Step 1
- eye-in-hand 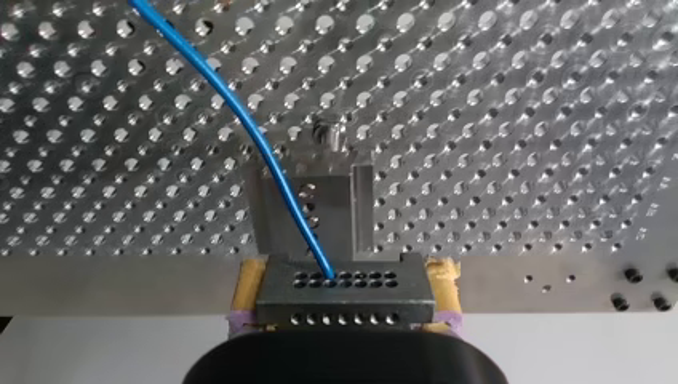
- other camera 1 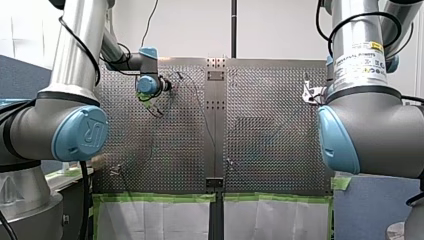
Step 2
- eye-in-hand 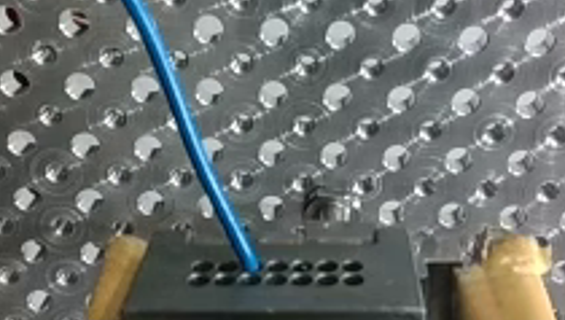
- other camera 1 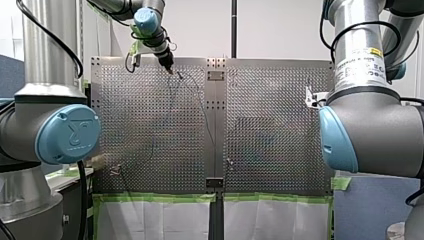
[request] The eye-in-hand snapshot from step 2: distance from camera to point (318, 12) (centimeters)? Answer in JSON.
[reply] {"result_cm": 23.9}
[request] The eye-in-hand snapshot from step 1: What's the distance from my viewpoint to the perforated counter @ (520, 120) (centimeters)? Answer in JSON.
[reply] {"result_cm": 26.8}
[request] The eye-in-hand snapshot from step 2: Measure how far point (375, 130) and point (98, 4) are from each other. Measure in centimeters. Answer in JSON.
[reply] {"result_cm": 9.2}
